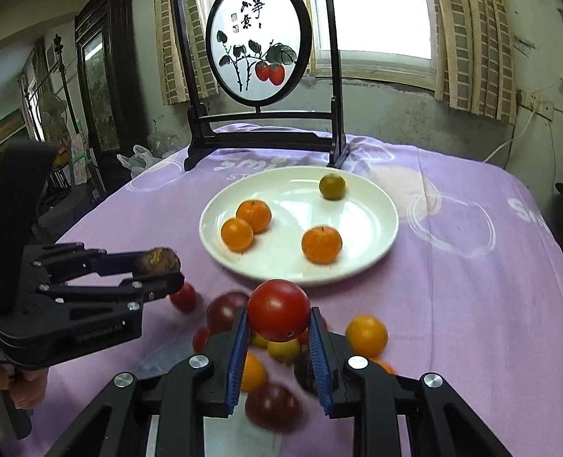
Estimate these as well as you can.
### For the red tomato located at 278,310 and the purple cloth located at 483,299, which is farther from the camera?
the purple cloth

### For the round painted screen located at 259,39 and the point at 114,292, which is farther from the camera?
the round painted screen located at 259,39

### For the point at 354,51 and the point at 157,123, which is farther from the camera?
the point at 157,123

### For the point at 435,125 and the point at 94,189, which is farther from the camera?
the point at 94,189

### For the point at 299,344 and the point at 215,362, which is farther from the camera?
the point at 299,344

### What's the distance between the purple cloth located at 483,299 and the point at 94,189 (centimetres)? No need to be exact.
approx. 221 cm

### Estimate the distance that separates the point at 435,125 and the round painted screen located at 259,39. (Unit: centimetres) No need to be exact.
approx. 84 cm

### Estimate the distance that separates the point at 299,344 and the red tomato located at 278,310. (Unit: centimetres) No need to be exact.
approx. 11 cm

